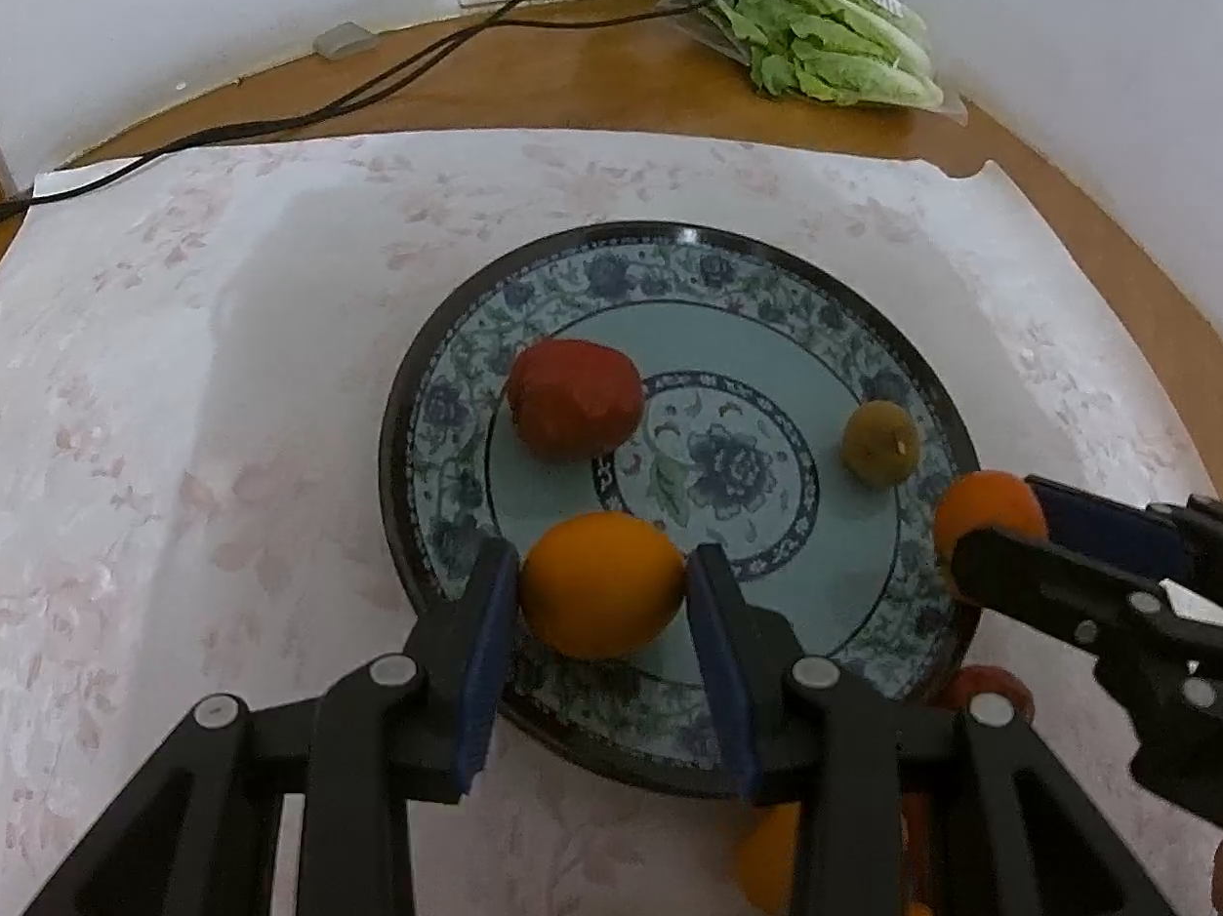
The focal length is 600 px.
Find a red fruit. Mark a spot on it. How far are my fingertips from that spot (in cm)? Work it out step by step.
Where the fingertips would meet: at (595, 559), depth ≈ 13.1 cm
Red fruit: at (575, 395), depth ≈ 14.2 cm
Forward = object depth - fingertip depth = 14.2 - 13.1 = 1.1 cm
Right of the fingertips ≈ -0.5 cm
Down from the fingertips ≈ -3.7 cm
Total distance = √(forward² + right² + down²) = √(1.1² + (-0.5)² + (-3.7)²) = 3.9 cm
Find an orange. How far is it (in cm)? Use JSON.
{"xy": [602, 580], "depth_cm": 11.1}
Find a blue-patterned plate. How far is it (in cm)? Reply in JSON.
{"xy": [754, 351], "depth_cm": 19.4}
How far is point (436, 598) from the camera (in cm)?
12.1
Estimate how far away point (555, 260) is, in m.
0.189
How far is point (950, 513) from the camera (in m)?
0.127
